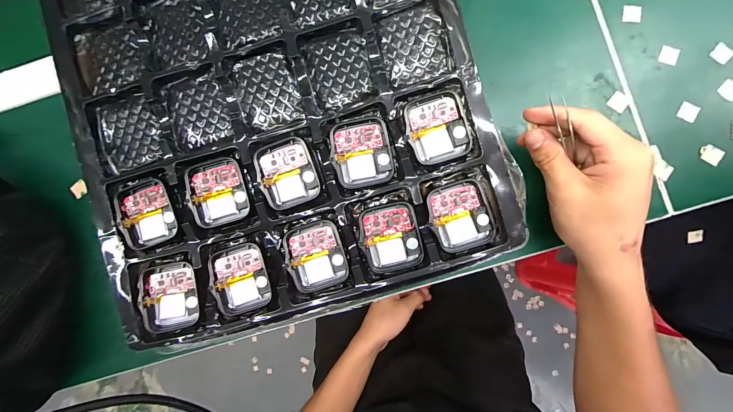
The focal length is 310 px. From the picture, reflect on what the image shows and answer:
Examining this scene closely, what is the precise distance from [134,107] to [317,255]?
0.520 feet

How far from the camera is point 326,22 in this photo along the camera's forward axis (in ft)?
0.685

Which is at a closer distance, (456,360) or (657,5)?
(657,5)

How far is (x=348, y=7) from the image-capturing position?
208 mm

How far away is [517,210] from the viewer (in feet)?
0.634

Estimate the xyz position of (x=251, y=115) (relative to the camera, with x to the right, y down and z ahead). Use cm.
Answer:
(-7.7, -6.1, 21.1)

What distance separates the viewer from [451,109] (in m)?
0.199

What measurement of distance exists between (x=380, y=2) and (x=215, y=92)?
12.5cm

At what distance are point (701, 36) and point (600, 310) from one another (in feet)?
0.902

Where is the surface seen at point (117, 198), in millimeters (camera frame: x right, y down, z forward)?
(-166, -5, 209)

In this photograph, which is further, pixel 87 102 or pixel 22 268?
pixel 22 268

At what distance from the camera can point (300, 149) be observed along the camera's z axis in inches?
8.08

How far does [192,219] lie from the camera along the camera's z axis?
0.206m

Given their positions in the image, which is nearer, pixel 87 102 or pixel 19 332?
pixel 87 102

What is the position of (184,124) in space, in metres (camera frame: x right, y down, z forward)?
(-0.123, -0.055, 0.213)

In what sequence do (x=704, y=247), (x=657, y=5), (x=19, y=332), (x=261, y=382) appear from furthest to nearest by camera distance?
(x=261, y=382) → (x=704, y=247) → (x=657, y=5) → (x=19, y=332)

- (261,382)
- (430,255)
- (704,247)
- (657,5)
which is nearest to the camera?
(430,255)

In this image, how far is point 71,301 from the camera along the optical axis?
0.981 feet

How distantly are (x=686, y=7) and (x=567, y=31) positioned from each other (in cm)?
11.2

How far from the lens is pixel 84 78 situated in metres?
0.218

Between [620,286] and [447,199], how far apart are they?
0.165 meters

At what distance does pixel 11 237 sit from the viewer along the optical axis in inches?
10.72

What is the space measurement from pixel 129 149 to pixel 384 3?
0.655 ft
